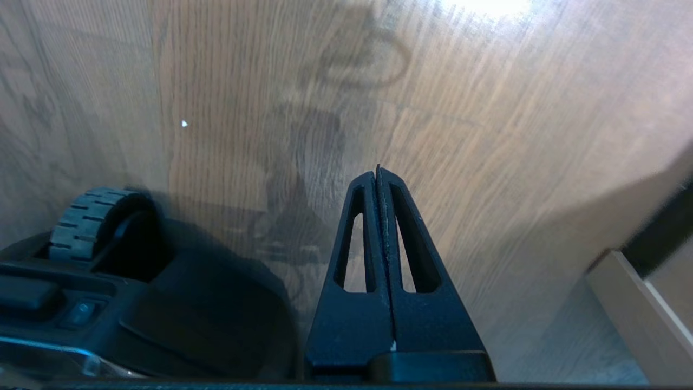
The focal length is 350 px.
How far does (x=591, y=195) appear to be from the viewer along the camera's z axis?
42.9cm

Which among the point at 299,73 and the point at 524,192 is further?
the point at 524,192

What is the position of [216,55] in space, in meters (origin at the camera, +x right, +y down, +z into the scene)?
(-0.141, -0.152, 0.374)

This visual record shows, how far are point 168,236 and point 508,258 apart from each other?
0.51 meters

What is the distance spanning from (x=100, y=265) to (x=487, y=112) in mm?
462

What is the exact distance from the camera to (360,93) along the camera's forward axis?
1.253ft

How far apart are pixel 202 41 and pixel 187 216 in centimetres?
25.1

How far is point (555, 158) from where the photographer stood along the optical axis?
1.329 feet

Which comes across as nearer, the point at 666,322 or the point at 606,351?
the point at 666,322

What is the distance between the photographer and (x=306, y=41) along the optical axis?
35.8 centimetres

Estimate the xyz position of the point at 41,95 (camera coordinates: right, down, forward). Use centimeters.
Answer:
(-37.3, -12.4, 42.1)

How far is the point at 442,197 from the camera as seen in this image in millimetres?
446

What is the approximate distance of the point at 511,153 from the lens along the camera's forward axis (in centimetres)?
40.5

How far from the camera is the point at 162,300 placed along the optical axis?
1.131 ft

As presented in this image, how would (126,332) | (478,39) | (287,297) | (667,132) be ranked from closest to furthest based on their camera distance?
(126,332) < (478,39) < (667,132) < (287,297)

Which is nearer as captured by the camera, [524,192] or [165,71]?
[165,71]

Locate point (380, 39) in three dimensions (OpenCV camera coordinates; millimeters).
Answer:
(34, -159, 350)

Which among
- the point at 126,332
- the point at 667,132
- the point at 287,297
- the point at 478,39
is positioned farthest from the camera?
the point at 287,297

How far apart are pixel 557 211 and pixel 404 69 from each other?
0.28 meters

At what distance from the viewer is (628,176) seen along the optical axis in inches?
16.15

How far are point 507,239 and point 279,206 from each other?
31.6 centimetres

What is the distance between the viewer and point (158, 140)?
44.0 centimetres

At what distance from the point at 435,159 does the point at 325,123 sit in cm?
13.8
